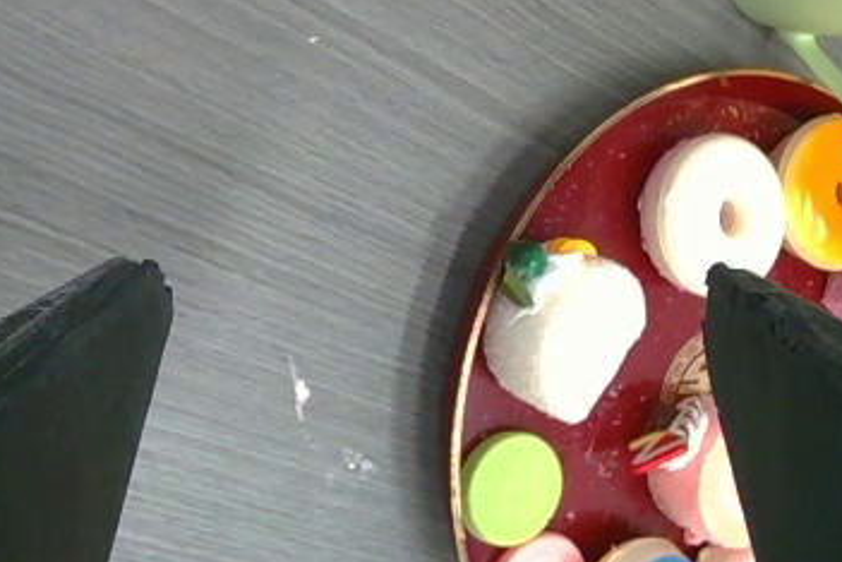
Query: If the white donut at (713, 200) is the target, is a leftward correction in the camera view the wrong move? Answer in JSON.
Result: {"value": "yes"}
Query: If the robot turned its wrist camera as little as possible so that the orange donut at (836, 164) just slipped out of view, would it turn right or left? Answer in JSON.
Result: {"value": "left"}
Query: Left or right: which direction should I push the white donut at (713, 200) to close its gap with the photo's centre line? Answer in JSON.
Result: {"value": "left"}
